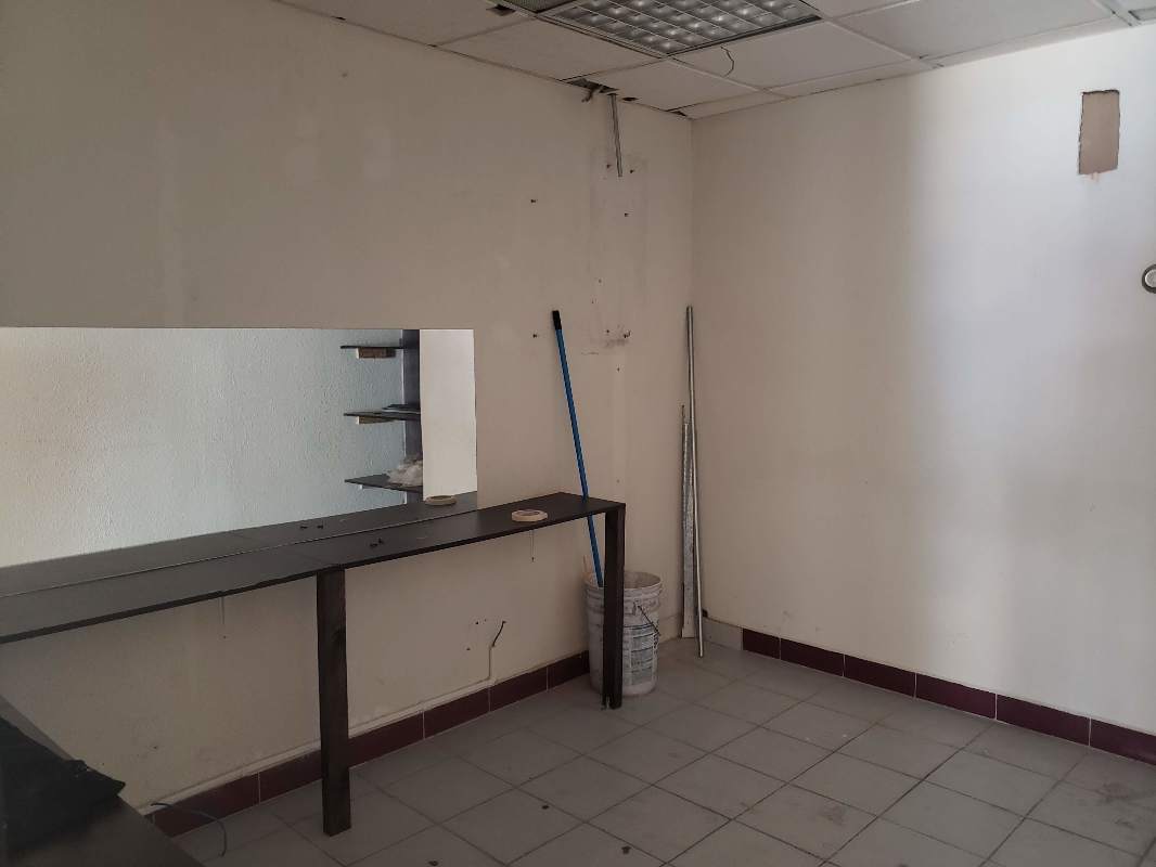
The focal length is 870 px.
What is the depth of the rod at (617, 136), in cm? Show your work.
Edge pixels: (612, 94), (620, 178)
True size ≈ 34.9 cm
Size in pixels = √((620 - 612)² + (178 - 94)²) = 84 px
Distance = focal length · true size / size in pixels = 870 · 34.9 / 84 = 361.5 cm
